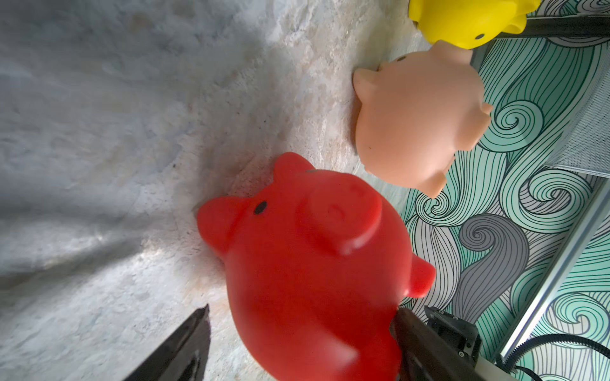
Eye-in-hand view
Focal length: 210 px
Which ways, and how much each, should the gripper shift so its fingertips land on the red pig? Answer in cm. 0.5 cm right, then 3.4 cm up, then 0.4 cm forward.
